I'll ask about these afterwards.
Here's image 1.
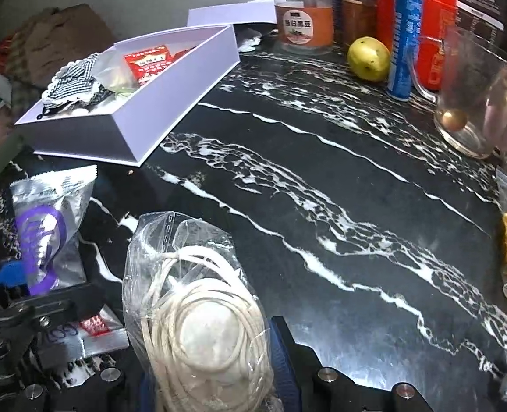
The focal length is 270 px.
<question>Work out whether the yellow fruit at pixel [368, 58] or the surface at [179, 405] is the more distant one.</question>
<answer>Probably the yellow fruit at pixel [368, 58].</answer>
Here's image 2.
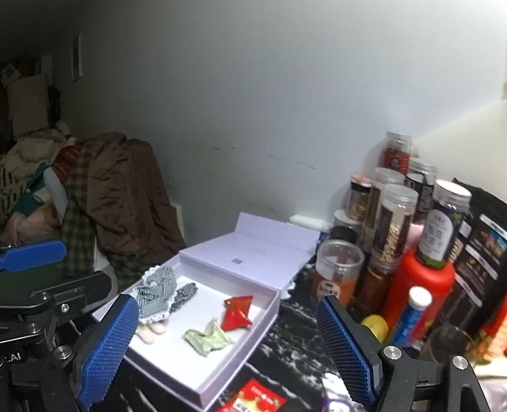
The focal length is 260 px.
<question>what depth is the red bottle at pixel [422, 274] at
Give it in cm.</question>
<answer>About 31.4 cm from the camera.</answer>
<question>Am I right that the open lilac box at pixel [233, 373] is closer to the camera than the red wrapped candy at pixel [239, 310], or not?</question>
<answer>yes</answer>
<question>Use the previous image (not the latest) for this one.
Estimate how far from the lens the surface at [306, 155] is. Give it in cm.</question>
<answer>Depth: 20.6 cm.</answer>
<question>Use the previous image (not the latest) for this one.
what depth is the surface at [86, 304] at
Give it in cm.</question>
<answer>Somewhere near 11.1 cm.</answer>
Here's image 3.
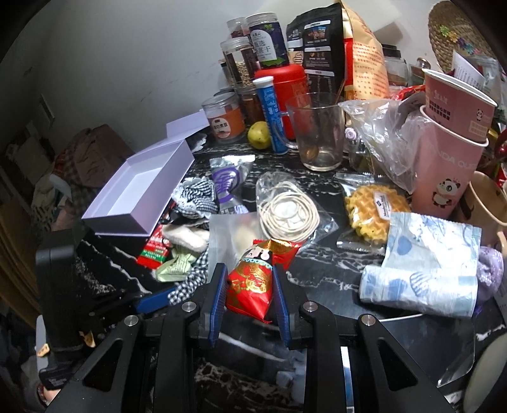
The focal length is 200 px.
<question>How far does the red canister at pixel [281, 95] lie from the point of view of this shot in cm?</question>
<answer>Depth: 29.9 cm.</answer>
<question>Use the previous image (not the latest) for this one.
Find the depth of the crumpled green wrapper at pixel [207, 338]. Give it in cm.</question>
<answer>37.0 cm or so.</answer>
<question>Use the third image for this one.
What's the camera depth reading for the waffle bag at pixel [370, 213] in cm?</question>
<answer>Its depth is about 18.4 cm.</answer>
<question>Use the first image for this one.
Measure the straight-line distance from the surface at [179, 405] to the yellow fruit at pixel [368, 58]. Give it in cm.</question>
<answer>About 33.3 cm apart.</answer>
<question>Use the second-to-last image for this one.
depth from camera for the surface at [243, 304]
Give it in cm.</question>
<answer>Roughly 42.3 cm.</answer>
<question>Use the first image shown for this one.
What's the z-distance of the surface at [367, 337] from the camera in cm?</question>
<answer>Looks like 12.0 cm.</answer>
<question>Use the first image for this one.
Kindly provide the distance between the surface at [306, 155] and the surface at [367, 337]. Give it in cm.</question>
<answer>Looks like 13.7 cm.</answer>
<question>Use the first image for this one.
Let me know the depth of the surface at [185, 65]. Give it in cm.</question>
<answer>Roughly 23.9 cm from the viewpoint.</answer>
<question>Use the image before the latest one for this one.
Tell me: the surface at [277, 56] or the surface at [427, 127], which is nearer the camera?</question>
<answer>The surface at [427, 127] is closer to the camera.</answer>
